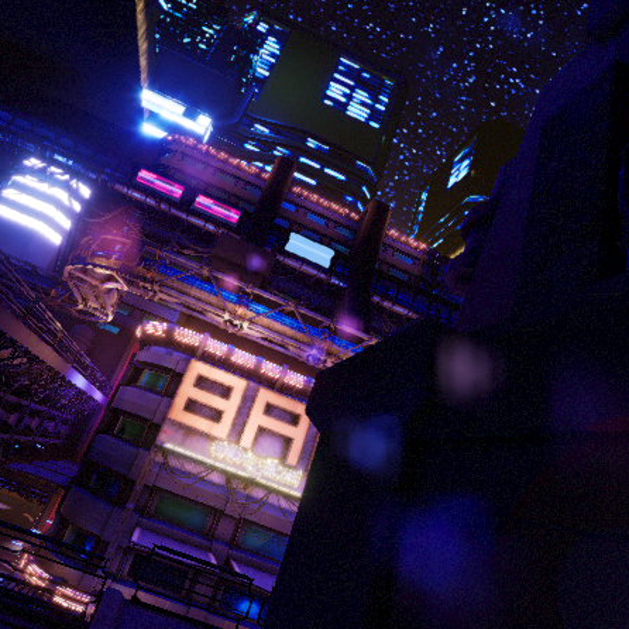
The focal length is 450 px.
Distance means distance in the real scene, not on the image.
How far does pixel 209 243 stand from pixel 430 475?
200 ft

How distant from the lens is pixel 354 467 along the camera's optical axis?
5774 millimetres

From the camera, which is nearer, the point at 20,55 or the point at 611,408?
the point at 611,408

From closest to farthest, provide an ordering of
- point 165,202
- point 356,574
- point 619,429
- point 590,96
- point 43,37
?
point 619,429 < point 356,574 < point 590,96 < point 165,202 < point 43,37

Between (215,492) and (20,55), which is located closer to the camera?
(215,492)

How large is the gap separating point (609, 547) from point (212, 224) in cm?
5830

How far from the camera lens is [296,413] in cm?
2535

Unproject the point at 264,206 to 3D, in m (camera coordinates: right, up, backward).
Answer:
(-6.77, 14.30, -58.75)

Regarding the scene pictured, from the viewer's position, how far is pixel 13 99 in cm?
6325

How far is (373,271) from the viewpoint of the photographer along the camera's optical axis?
61421mm

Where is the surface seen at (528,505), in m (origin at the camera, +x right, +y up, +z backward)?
(1.44, -1.30, -3.24)

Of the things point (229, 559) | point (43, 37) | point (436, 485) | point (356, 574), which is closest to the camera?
point (436, 485)

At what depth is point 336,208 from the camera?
69127 millimetres

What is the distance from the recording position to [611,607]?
8.15ft

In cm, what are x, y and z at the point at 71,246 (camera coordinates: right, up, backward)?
(-3371, 950, -5964)

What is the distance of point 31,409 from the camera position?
99.7 feet

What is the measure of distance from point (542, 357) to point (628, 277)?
2.53 ft

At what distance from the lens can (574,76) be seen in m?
9.04

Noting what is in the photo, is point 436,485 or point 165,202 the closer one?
point 436,485

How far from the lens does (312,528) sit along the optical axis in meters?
6.29

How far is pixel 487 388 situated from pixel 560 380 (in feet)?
2.51

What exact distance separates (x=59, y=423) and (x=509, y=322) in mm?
42757

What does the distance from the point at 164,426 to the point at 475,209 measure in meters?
19.3
